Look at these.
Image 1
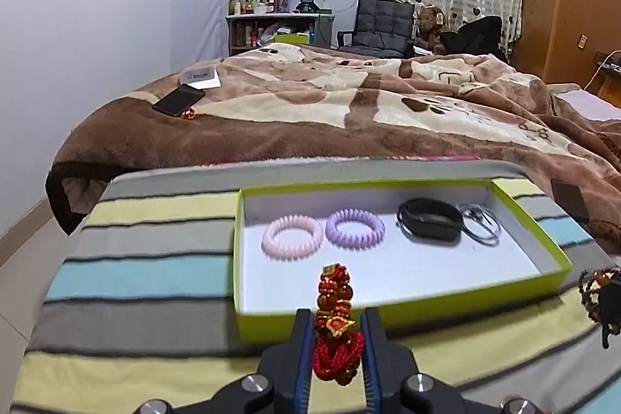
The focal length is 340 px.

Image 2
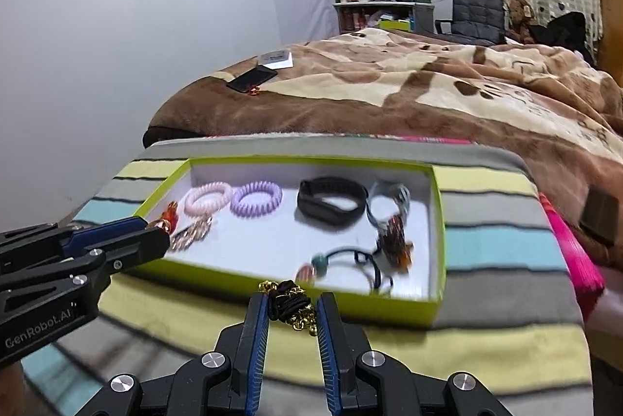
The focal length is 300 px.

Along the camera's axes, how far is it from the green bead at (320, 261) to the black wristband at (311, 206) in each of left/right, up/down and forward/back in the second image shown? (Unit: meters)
left: 0.003 m, up: 0.044 m and forward: 0.043 m
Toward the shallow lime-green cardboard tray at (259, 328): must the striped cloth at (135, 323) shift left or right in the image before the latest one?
right
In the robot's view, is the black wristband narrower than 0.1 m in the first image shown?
yes
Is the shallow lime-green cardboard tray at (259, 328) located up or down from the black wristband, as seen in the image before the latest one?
down
